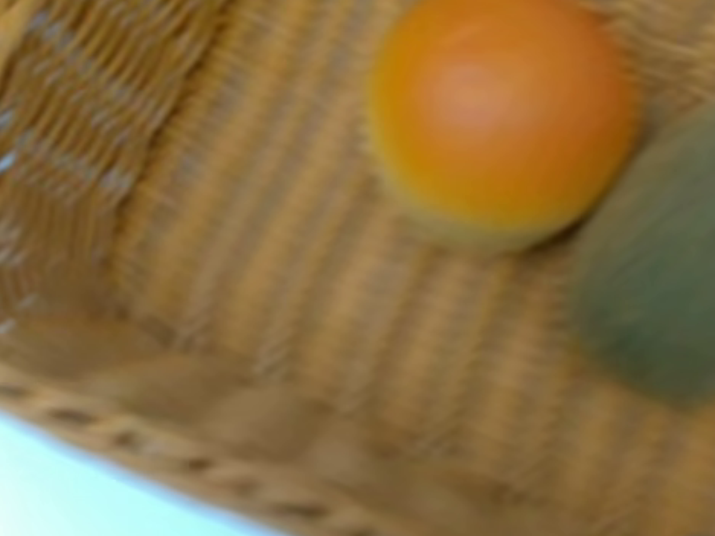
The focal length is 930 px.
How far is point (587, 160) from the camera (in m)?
0.22
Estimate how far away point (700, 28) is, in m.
0.24
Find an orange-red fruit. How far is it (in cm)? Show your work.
Position in the image: (500, 105)
Opposite edges: (369, 120), (641, 120)
Span in the image = 641 - 369 = 272 px
Physical span ≈ 6.4 cm
Depth = focal length · physical span / span in the image = 930 · 6.4 / 272 = 21.9 cm
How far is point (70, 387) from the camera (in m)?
0.19
